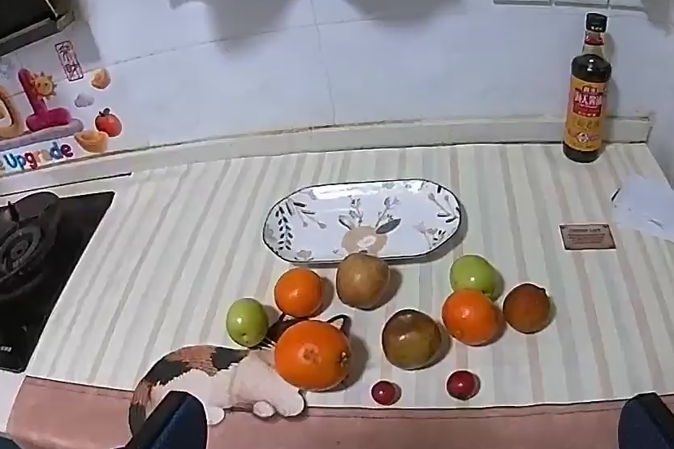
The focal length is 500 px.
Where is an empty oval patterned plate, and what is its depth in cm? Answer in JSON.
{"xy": [363, 222], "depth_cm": 70.5}
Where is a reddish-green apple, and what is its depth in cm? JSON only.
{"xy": [411, 338], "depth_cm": 52.0}
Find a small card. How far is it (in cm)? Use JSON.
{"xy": [586, 237], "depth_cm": 66.3}
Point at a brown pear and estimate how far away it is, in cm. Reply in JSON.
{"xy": [363, 280], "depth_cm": 57.4}
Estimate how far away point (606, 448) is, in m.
0.46
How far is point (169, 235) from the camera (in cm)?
73.2
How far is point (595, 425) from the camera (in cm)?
47.9
